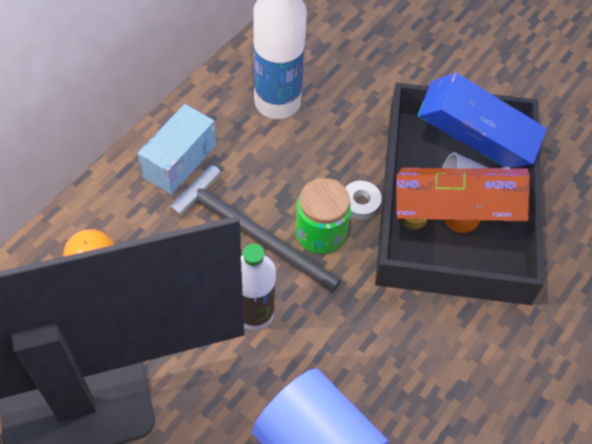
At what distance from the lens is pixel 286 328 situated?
1.36 meters

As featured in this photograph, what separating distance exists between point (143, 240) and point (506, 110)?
0.73 metres

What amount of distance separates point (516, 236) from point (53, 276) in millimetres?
829

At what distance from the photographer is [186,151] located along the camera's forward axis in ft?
4.76

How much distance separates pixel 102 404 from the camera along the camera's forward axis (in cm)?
127.9

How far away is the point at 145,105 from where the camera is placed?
2.22m

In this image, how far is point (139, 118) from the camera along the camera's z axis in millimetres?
2227

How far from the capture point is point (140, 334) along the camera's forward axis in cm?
115.5

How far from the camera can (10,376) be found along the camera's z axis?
1149mm

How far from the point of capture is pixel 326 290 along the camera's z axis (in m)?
1.40

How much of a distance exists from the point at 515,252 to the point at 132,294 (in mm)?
703

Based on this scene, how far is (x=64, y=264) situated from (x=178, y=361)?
42.4cm

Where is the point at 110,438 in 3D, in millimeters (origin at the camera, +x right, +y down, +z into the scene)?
(-274, 320, 1252)

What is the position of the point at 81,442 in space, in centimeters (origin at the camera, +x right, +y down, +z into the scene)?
(-31.5, 32.4, 124.8)

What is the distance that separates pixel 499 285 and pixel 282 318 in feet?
1.15

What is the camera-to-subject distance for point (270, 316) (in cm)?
135.0

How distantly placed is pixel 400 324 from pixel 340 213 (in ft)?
0.68

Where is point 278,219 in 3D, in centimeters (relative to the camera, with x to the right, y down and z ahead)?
(-3.0, -0.4, 147.1)
